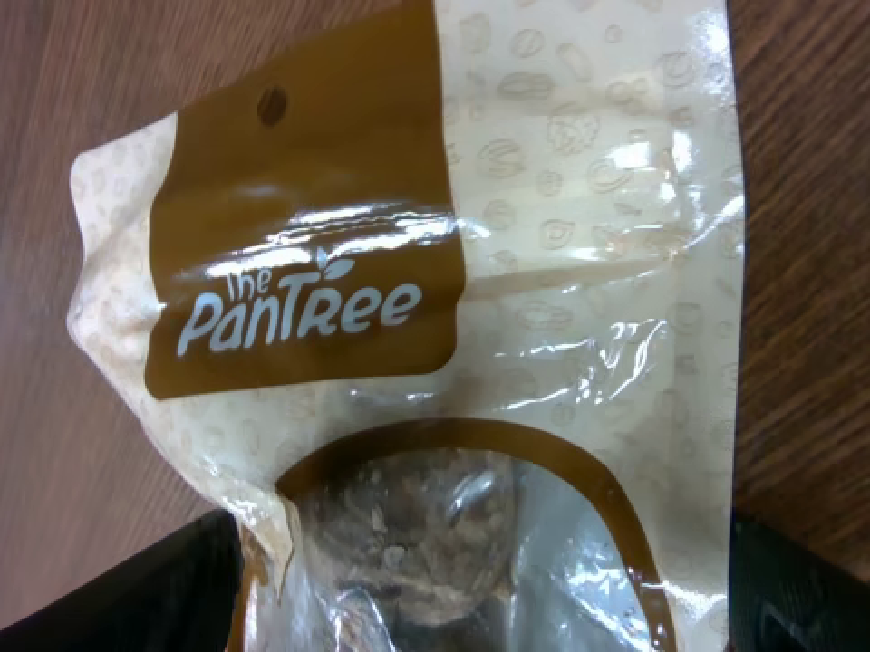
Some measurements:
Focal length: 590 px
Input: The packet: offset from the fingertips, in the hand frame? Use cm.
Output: It's 1.3 cm left, 3.3 cm up and 1.2 cm forward.
